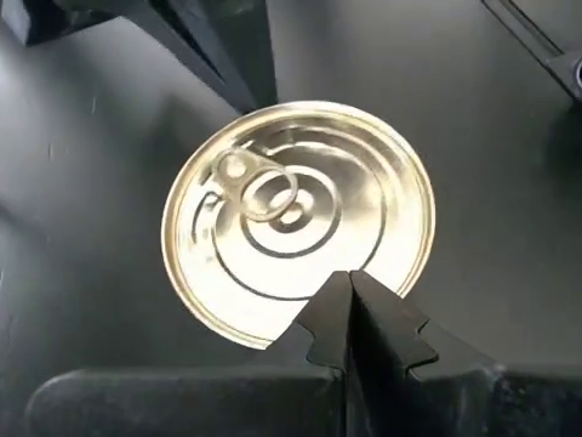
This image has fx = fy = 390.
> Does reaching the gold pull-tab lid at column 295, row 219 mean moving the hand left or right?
left
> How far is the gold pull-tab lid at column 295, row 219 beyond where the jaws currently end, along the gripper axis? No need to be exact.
1 inch
